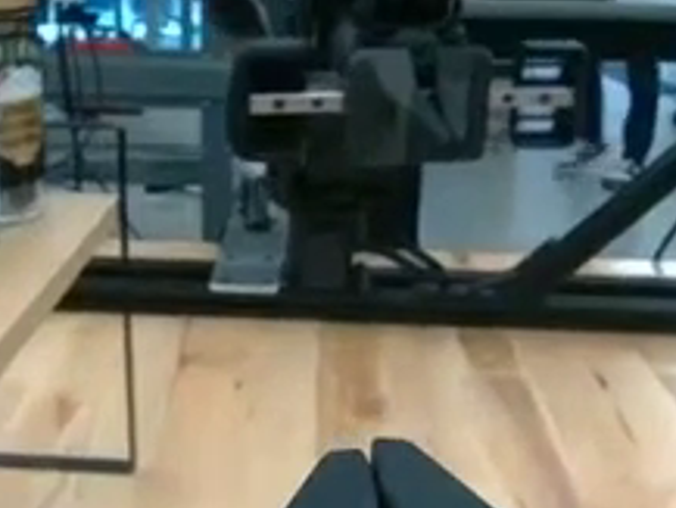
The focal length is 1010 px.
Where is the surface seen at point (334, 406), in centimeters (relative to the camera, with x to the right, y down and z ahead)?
(-0.3, 9.5, 62.3)

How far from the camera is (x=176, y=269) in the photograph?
826mm

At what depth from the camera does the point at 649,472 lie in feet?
1.845

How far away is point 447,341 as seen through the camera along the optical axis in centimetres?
74.2

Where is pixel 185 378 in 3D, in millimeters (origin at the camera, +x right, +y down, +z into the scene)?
(-101, 82, 657)

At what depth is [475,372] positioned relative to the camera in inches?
27.24

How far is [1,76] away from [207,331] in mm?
365

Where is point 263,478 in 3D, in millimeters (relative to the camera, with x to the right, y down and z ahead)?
(-41, 121, 535)

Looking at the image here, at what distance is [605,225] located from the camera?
77.2 centimetres

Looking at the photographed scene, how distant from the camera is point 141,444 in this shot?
56.6 centimetres

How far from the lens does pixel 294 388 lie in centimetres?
65.3

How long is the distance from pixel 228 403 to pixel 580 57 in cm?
28.7

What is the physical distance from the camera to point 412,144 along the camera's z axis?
1.660 ft

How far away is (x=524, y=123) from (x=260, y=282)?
0.294 m

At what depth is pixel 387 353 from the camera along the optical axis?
715mm

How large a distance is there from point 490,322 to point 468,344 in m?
0.042
